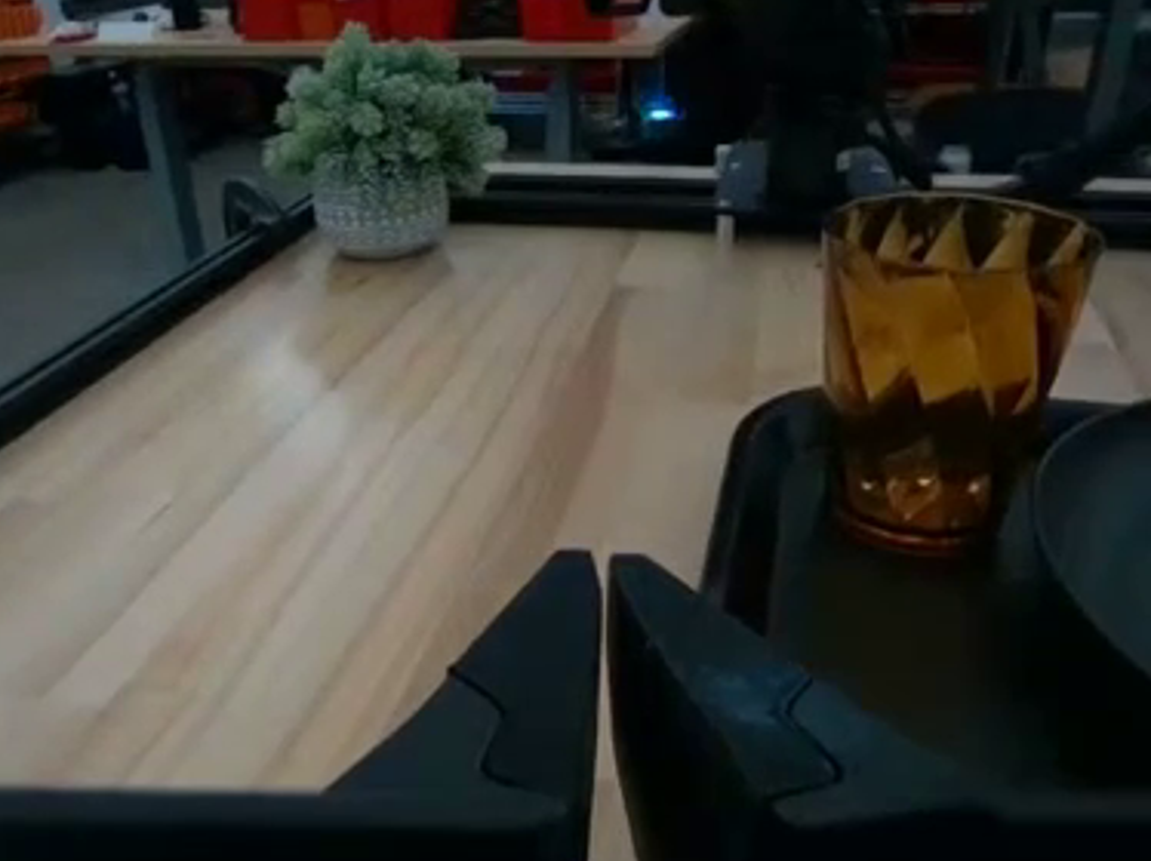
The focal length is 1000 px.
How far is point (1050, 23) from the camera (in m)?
3.002
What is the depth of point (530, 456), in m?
0.452
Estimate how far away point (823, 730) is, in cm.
6.7
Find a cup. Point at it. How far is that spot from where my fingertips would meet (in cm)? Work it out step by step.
Where the fingertips would meet: at (617, 612), depth: about 11.0 cm
Cup: at (958, 272), depth: about 31.2 cm
Ahead = object depth - fingertip depth = 31.2 - 11.0 = 20.2 cm
Right of the fingertips: about 12.7 cm
Down from the fingertips: about -7.1 cm
Straight-line distance = sqrt(ahead^2 + right^2 + down^2) = sqrt(20.2^2 + 12.7^2 + (-7.1)^2) = 24.9 cm
